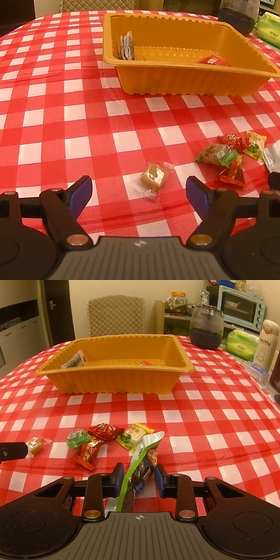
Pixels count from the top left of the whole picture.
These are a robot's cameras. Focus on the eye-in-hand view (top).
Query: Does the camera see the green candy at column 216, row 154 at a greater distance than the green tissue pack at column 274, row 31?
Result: No
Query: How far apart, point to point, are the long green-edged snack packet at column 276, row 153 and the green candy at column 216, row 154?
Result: 9 centimeters
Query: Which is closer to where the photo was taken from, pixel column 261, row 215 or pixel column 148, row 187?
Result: Pixel column 261, row 215
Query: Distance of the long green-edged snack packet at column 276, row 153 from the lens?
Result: 22 centimeters
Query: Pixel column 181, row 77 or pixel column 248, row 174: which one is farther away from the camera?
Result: Pixel column 181, row 77
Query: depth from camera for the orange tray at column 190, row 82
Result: 27 centimeters
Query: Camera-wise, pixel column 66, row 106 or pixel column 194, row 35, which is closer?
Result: Pixel column 66, row 106
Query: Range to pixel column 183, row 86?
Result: 28 centimeters
